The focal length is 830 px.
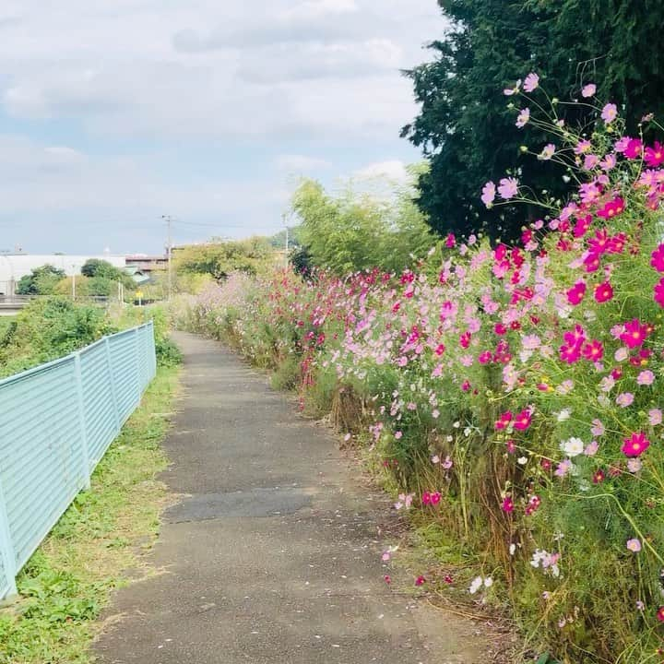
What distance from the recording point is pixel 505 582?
13.6 ft

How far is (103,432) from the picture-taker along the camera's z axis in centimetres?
797

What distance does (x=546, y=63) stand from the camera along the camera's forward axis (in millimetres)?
12047

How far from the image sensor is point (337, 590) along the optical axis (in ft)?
14.4

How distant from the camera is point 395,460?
611 cm

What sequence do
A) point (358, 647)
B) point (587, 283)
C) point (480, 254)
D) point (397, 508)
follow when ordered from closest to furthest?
point (587, 283)
point (358, 647)
point (480, 254)
point (397, 508)

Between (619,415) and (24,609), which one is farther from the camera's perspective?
(24,609)

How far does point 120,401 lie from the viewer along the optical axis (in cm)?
952

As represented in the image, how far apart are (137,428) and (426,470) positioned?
17.0 feet

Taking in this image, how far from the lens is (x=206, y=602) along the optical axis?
4.26 meters

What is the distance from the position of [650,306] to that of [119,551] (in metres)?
3.62

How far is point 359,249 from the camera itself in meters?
20.2

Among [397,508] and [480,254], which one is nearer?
[480,254]

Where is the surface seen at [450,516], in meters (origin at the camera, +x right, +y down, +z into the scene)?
(0.71, 1.11, 4.94)

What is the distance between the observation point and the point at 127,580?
461 cm

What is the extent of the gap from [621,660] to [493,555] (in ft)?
4.00

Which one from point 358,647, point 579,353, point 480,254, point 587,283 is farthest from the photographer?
point 480,254

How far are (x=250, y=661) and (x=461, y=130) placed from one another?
1185 centimetres

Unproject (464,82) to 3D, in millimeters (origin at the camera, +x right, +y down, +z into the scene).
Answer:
(2236, -4215, 13961)

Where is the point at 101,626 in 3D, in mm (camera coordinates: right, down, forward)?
(-1107, 1418, 3977)

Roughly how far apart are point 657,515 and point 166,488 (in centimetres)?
479

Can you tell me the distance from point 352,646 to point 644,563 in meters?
1.42

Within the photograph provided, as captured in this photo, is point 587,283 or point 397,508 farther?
point 397,508
